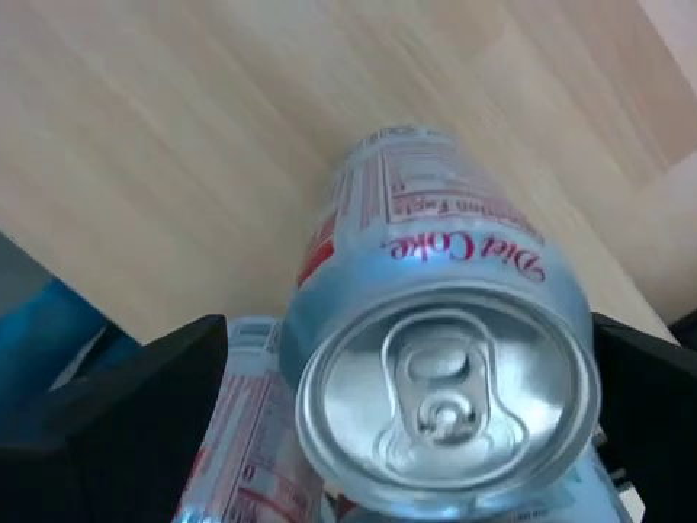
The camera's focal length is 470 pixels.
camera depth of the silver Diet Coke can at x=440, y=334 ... 8.3 centimeters
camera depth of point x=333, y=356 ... 8.4 centimeters
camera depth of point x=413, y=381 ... 8.6 centimeters
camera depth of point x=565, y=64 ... 21.6 centimeters
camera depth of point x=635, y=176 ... 23.5 centimeters
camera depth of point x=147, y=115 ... 18.8 centimeters
